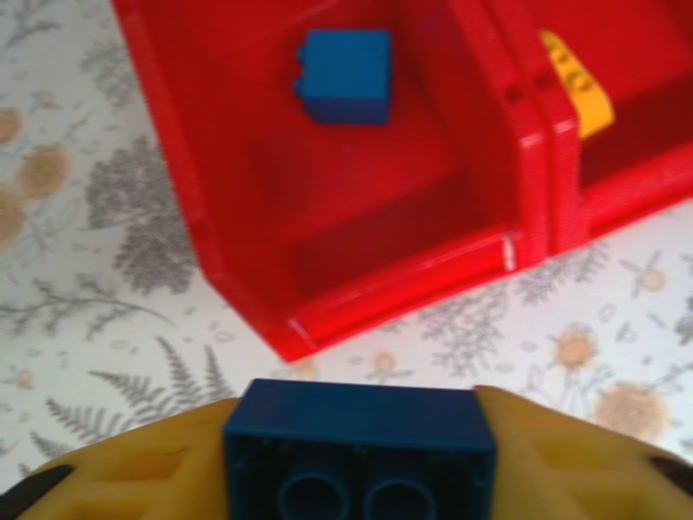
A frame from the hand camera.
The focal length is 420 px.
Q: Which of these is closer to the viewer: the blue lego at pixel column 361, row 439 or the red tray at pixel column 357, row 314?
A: blue lego
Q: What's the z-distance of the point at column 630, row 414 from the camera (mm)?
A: 193
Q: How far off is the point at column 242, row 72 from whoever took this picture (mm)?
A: 227
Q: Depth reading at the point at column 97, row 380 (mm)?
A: 227
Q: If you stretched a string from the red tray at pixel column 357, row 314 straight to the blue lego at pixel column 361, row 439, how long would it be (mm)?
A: 107
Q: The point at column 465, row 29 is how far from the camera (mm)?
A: 138
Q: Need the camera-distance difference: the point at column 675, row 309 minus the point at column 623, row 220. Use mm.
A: 26
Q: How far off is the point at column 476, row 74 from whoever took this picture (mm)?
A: 143
